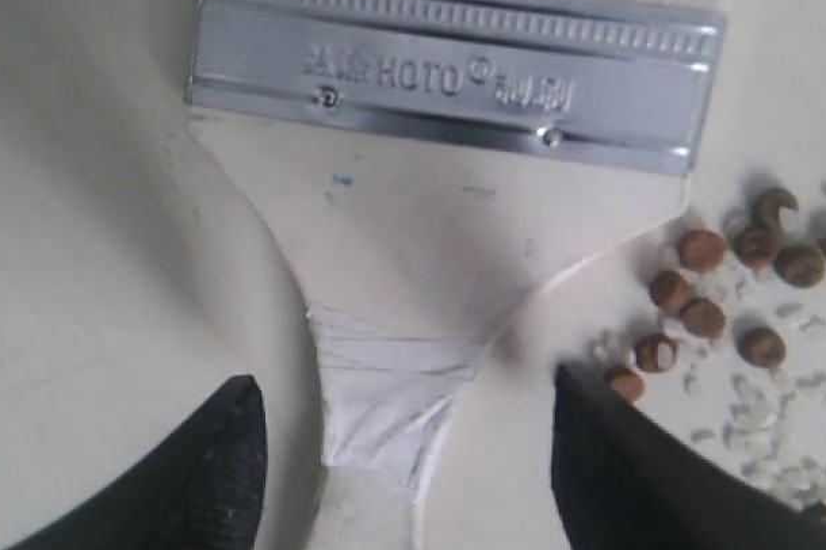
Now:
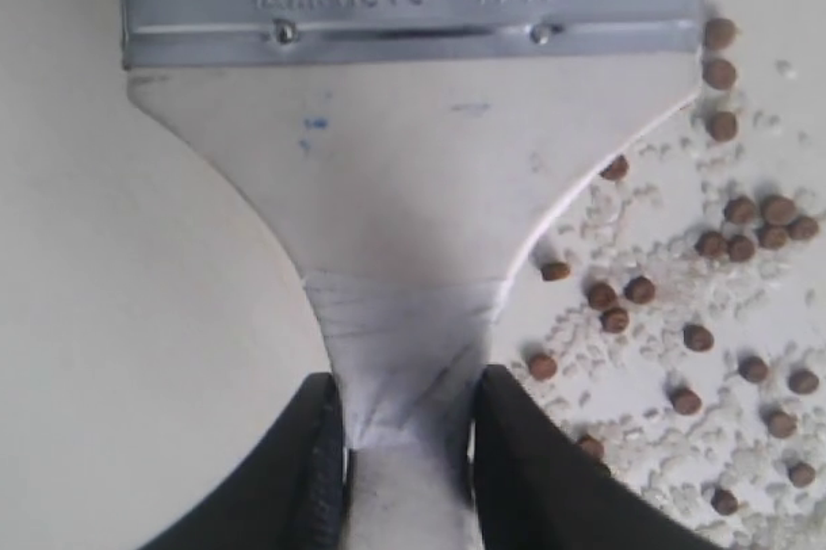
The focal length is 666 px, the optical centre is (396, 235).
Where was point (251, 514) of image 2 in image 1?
on the gripper
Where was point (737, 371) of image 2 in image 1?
out of view
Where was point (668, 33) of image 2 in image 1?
moved
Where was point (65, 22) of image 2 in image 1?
[62, 196]
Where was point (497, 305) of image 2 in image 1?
moved
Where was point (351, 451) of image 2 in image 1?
moved
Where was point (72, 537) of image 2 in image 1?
out of view
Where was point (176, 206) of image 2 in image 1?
[188, 406]
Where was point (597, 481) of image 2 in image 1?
on the gripper
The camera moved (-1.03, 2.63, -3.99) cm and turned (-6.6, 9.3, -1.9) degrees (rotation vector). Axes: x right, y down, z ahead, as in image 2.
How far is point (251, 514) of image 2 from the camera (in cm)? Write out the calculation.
In image 1: it moves with the camera, so can't triangulate
Depth by eye ≈ 7.5 cm
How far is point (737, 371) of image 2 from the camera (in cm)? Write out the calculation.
In image 1: out of view, so can't triangulate
Depth by eye ≈ 19.5 cm
